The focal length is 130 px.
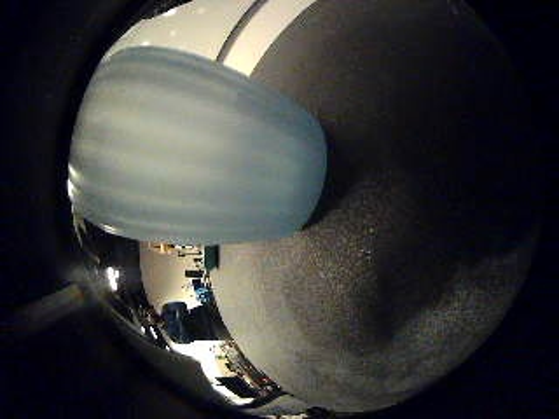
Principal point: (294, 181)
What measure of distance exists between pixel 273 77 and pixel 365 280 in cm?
25.9

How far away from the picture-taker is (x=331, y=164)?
0.219 feet

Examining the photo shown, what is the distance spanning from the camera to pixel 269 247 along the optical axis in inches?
3.78

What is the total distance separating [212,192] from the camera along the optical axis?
1.13 inches

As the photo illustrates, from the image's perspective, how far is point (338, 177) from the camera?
0.205ft

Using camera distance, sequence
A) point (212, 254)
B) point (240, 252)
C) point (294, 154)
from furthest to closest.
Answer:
point (212, 254) > point (240, 252) > point (294, 154)

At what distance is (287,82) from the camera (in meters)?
0.132

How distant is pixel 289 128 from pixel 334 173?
1.26 inches

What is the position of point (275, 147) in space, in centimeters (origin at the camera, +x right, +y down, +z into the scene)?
(-1.0, -0.9, 4.0)

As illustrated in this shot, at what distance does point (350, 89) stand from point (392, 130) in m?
0.038

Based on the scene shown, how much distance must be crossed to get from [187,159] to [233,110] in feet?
0.054

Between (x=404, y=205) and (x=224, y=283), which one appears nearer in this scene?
(x=404, y=205)

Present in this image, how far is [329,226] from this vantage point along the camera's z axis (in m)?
0.061

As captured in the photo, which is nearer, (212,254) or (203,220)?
(203,220)

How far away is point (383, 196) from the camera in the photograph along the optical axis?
0.150ft

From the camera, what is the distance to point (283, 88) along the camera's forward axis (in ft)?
0.446

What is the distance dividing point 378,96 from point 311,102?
0.170 ft

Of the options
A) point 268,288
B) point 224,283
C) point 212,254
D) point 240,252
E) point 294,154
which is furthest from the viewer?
point 212,254

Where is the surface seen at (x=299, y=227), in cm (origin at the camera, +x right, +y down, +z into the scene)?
(-0.4, 3.0, 7.4)

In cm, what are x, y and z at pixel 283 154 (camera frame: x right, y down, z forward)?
(-0.7, -0.7, 4.3)

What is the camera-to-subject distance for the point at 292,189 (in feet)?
0.164

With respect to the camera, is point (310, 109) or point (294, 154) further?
point (310, 109)
